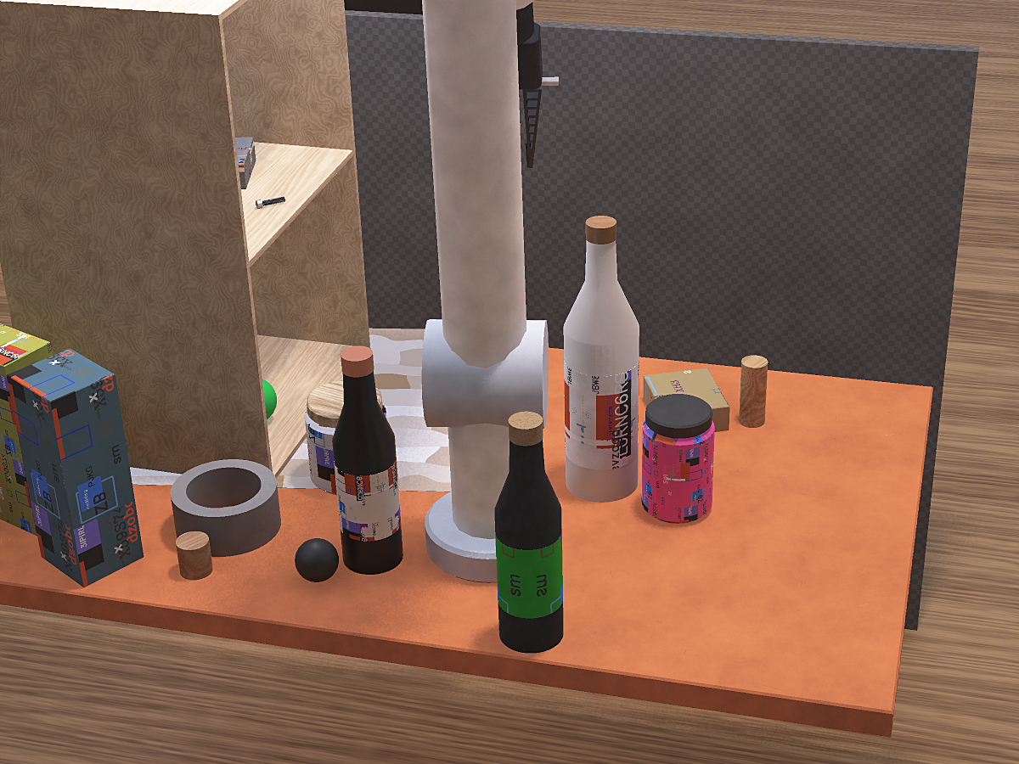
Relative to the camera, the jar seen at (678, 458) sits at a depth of 1.76m.
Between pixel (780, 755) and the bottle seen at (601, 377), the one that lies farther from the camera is pixel (780, 755).
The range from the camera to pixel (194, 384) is 1.85m.
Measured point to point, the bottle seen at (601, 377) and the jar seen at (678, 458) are 0.11m apart.
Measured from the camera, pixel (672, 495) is 1.78m away.
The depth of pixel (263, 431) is 1.85m.
